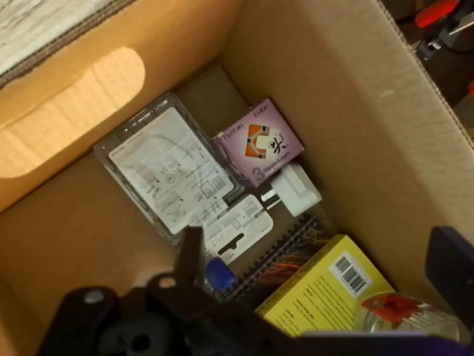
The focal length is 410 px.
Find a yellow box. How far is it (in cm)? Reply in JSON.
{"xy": [329, 288], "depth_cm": 43.0}
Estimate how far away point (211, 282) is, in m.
0.397
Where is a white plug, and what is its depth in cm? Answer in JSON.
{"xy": [295, 189], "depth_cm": 40.3}
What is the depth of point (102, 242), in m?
0.421
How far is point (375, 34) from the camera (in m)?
0.218
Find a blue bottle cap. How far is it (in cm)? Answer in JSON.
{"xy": [220, 275], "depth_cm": 39.5}
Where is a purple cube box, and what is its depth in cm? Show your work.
Location: (261, 140)
Opposite edges: (232, 164), (287, 122)
Size in pixels = √((287 - 232)² + (164 - 122)²) = 69 px
Real size ≈ 6.5 cm
Distance from the camera = focal length × real size / size in pixels = 410 × 6.5 / 69 = 38.6 cm
